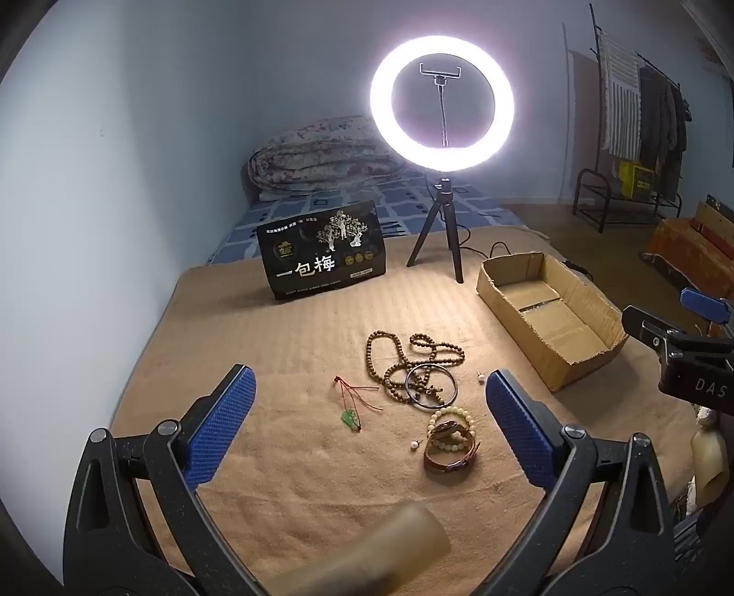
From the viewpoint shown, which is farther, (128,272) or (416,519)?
(128,272)

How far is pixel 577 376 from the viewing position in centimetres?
29.6

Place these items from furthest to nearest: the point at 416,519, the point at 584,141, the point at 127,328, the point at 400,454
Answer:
the point at 584,141 → the point at 127,328 → the point at 400,454 → the point at 416,519

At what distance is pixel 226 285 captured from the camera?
601 millimetres

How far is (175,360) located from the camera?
0.412m

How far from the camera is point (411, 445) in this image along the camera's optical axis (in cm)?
28.4

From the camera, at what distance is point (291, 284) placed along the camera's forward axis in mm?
522

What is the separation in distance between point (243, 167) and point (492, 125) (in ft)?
3.576

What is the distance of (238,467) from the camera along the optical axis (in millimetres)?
267

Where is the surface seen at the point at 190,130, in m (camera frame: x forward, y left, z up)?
(0.636, 0.541, 0.483)

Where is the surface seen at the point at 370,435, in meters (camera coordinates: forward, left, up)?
(0.303, -0.003, -0.174)

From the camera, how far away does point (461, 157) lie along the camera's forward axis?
461mm

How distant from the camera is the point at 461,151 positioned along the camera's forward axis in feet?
1.492

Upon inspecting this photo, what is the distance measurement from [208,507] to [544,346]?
46.2 centimetres

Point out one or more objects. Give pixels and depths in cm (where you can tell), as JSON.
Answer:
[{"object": "tan ribbed blanket", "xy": [285, 330], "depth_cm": 46.7}, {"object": "brown leather strap", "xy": [452, 456], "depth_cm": 26.8}, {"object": "green pendant", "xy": [349, 419], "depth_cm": 32.3}, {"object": "thin dark metal bangle", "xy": [431, 385]}, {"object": "pale cream bead bracelet", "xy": [470, 422]}]

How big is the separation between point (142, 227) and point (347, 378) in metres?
0.545

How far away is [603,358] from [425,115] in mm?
490

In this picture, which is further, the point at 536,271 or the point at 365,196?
the point at 365,196
